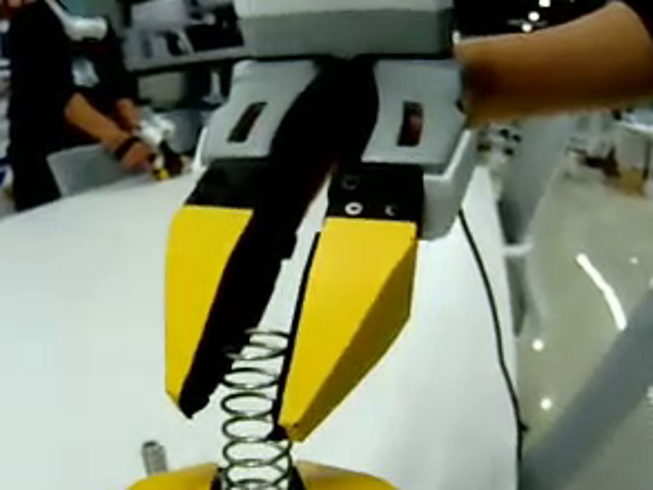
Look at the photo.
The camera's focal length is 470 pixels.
How far away from the viewer does pixel x=199, y=395 sit? Roughly is fine. 3 inches
camera to the short grey metal pin at x=152, y=457 distance pls
Roughly is fine. 10 inches
Camera distance of pixel x=181, y=65? Roughly is fine. 91 inches
What's the as-the-crow-flies distance from the short grey metal pin at x=152, y=457 to pixel x=244, y=112? Roughly is fine. 9 inches
How far away does pixel x=522, y=479 sit from the point where this was shot? Roughly is fine. 12 inches
Find the depth of pixel x=177, y=428. Roughly is fine. 14 inches
Is pixel x=244, y=112 farther from the camera than pixel x=315, y=368, or is it the other way around? pixel x=244, y=112
